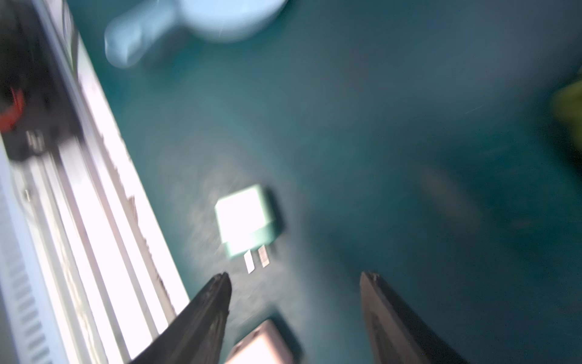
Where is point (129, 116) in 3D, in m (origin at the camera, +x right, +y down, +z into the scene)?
(-0.177, -0.062, 0.225)

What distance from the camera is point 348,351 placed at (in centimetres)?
17.5

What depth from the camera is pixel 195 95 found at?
226 millimetres

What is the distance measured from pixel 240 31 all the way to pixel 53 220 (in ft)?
0.895

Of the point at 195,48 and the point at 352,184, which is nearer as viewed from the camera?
the point at 352,184

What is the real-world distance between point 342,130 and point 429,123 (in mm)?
88

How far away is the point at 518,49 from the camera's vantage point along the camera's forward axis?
0.218 meters

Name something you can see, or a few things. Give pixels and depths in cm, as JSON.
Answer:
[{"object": "mint-green plug", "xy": [244, 219], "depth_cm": 17.4}]

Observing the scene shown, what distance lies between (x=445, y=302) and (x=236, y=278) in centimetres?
18.7

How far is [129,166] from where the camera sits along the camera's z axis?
0.215 meters

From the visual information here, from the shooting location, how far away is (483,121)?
0.675 feet

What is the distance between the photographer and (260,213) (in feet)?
0.578

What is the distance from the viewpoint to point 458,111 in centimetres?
20.9

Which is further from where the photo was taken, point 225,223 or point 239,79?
point 239,79

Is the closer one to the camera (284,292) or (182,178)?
(284,292)

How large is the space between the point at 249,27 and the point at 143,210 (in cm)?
21.9

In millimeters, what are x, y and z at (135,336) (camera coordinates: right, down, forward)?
(-141, 137, 186)

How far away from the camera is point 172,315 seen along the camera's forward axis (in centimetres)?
18.8
